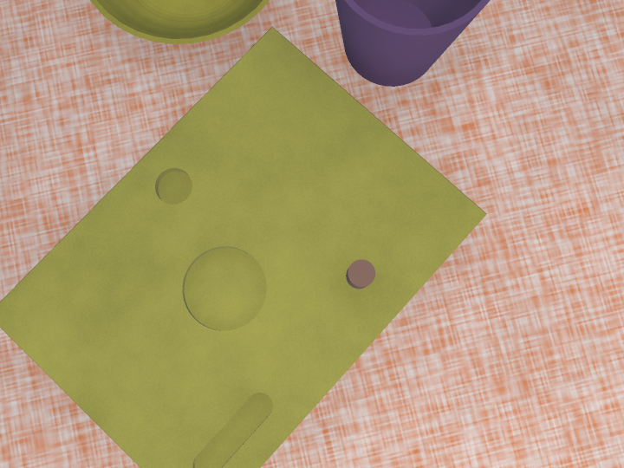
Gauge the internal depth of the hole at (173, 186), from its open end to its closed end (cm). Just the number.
0.6
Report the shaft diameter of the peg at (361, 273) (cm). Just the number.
1.3
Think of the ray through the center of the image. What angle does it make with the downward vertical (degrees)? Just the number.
8
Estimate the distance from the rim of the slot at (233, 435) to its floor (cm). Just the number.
0.4
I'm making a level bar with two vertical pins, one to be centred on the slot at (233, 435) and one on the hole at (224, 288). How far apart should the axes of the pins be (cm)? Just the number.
7.2
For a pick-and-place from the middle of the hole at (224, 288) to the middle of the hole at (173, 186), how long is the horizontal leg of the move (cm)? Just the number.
6.0
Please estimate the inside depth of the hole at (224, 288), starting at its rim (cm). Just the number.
0.4
